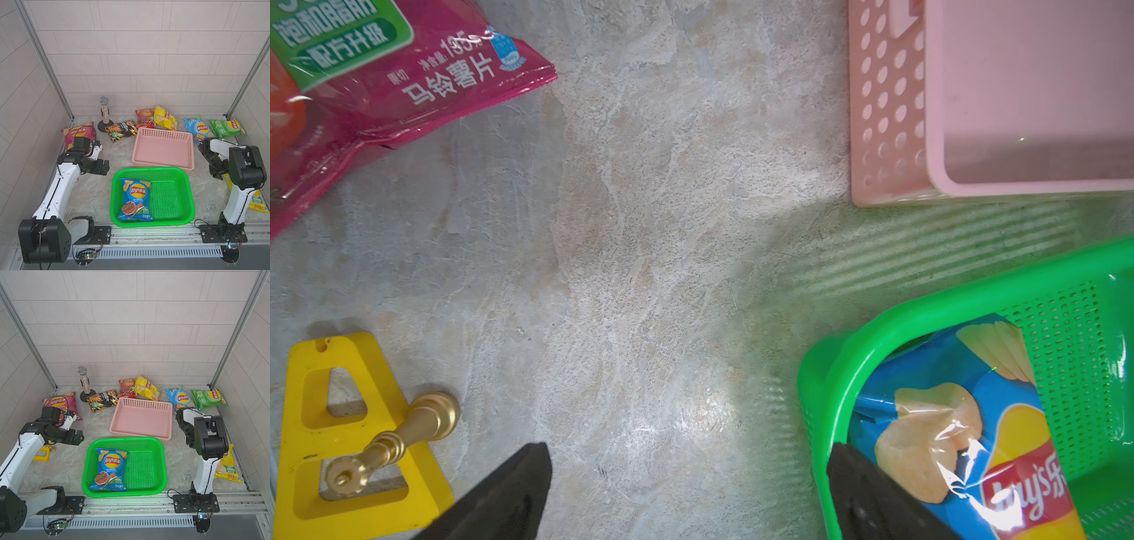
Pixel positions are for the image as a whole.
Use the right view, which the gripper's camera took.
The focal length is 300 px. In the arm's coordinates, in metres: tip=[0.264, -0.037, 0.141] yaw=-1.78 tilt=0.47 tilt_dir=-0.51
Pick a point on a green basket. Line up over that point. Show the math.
Green basket: at (925, 308)
Going straight down, the gripper lands at: (666, 348)
Gap right in the picture ≈ 0.117 m
Gap up in the picture ≈ 0.036 m
Picture right, in the arm's axes = (cos(yaw), sin(yaw)) = (cos(-1.78), sin(-1.78)) = (-0.208, -0.978)
Picture up, in the arm's axes = (-sin(yaw), cos(yaw)) = (0.978, -0.208)
Move = gap right * picture right + gap up * picture up = 0.117 * (-0.208, -0.978) + 0.036 * (0.978, -0.208) = (0.011, -0.122) m
Target = tip + move = (0.264, -0.037) + (0.011, -0.122) = (0.275, -0.159) m
Length of the move = sqrt(0.011^2 + (-0.122)^2) = 0.122 m
Lined up before moving (within 0.02 m)? 0.122 >= 0.02, so no
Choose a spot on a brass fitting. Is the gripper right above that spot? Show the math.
Brass fitting: at (402, 439)
Going straight down, the gripper lands at: (666, 348)
Gap right in the picture ≈ -0.150 m
Gap up in the picture ≈ -0.033 m
Picture right, in the arm's axes = (cos(yaw), sin(yaw)) = (cos(-1.78), sin(-1.78)) = (-0.208, -0.978)
Picture up, in the arm's axes = (-sin(yaw), cos(yaw)) = (0.978, -0.208)
Move = gap right * picture right + gap up * picture up = -0.150 * (-0.208, -0.978) + (-0.033) * (0.978, -0.208) = (-0.001, 0.154) m
Target = tip + move = (0.264, -0.037) + (-0.001, 0.154) = (0.263, 0.117) m
Length of the move = sqrt((-0.001)^2 + 0.154^2) = 0.154 m
Lined up (within 0.02 m)? 0.154 >= 0.02, so no
